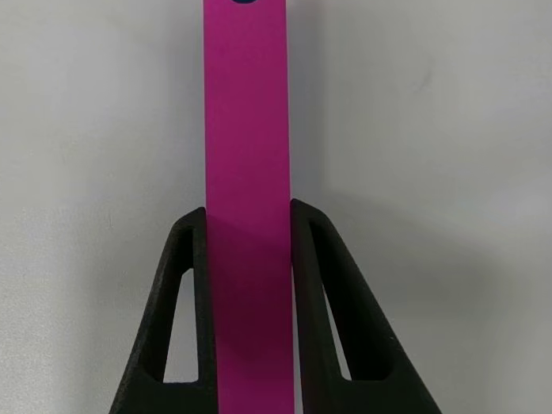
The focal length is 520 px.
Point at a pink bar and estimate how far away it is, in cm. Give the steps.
Location: (245, 25)
Edges: (207, 213), (288, 211)
Size in pixels = √((288 - 207)² + (213 - 211)²) = 81 px
True size ≈ 1.9 cm
Depth = focal length × true size / size in pixels = 520 × 1.9 / 81 = 12.2 cm
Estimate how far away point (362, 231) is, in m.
0.134
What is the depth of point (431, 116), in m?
0.134
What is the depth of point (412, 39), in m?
0.135
